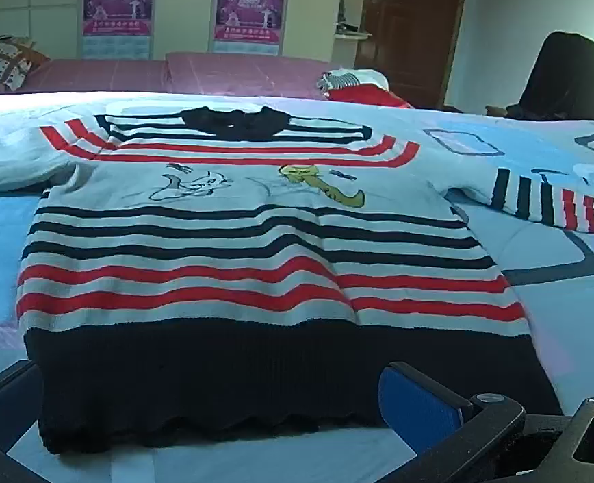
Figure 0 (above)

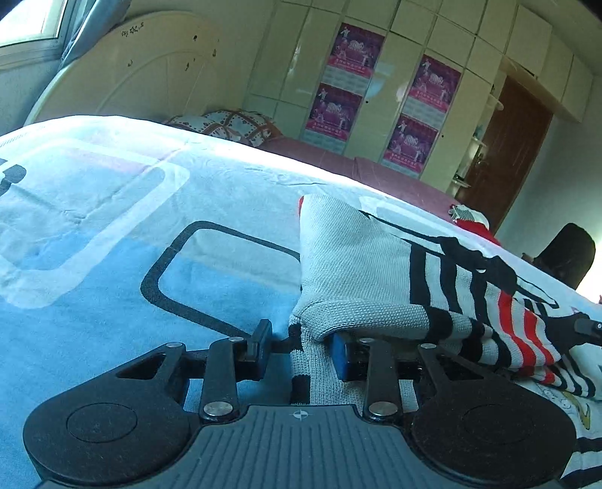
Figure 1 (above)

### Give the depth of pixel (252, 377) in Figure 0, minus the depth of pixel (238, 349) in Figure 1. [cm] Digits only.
21.2

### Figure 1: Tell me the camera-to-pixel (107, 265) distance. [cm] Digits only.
14.1

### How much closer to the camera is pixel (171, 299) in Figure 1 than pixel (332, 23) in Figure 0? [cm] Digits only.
287.5

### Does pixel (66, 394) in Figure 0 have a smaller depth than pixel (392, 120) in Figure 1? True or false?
True

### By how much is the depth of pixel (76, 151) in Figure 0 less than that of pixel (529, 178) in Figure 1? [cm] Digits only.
203.6

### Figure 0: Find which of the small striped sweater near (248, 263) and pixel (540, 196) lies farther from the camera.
pixel (540, 196)

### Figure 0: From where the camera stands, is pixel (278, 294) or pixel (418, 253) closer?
pixel (278, 294)

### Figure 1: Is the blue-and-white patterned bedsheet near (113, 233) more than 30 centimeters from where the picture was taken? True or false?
False

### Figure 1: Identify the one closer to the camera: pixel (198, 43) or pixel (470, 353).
pixel (470, 353)

